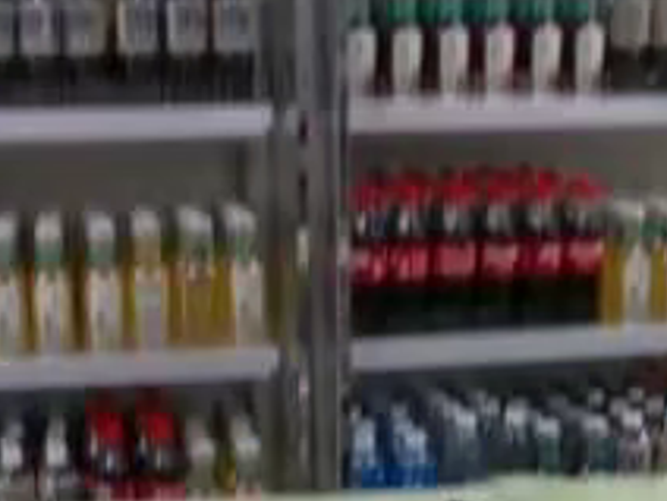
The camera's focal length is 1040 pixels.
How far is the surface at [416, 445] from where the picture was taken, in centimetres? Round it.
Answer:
165 cm
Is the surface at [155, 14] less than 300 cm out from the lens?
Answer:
yes
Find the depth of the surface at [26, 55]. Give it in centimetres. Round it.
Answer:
149 cm
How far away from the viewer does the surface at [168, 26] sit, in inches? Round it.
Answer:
61 in
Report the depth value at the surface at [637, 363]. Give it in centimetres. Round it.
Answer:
198 cm
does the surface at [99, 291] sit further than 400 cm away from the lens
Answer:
no
